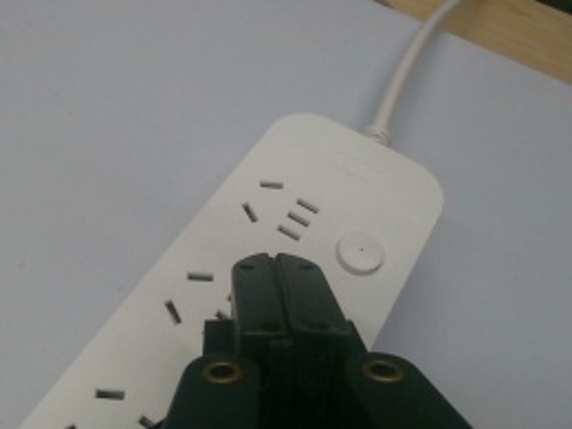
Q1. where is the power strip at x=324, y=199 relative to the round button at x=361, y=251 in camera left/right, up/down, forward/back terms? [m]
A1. left by 0.010 meters, up by 0.018 meters and forward by 0.010 meters

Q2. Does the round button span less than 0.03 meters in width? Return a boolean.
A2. true

